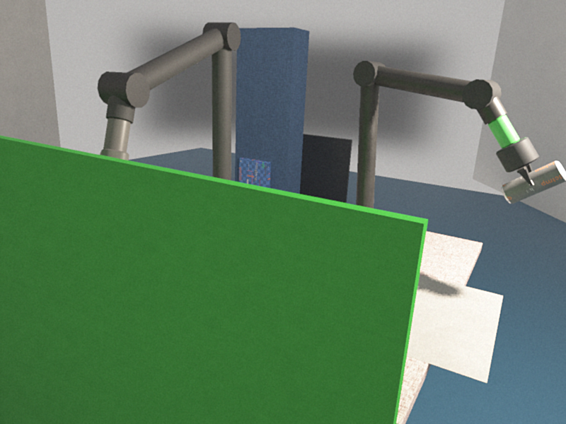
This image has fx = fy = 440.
Question: I want to know how far the can at pixel [538, 180] is from the camera. Tell me briefly.
Answer: The can at pixel [538, 180] has a depth from the camera of 40.4 inches.

Question: Tell me how far into the scene the point at [503, 152] sits, measured from the camera. Tell me briefly.
Answer: Relative to the camera, the point at [503, 152] sits at a depth of 41.2 inches.

Question: Taking 70 inches as the threshold, is the point at [511, 133] beyond it from the camera? Answer yes or no.
Answer: no

Question: For this image, is the point at [510, 201] less than 20 inches away from the camera? Answer yes or no.
Answer: no

Question: Looking at this photo, what's the depth of the point at [218, 73]? Tell me briefly.
Answer: Measured from the camera, the point at [218, 73] is 49.0 inches away.

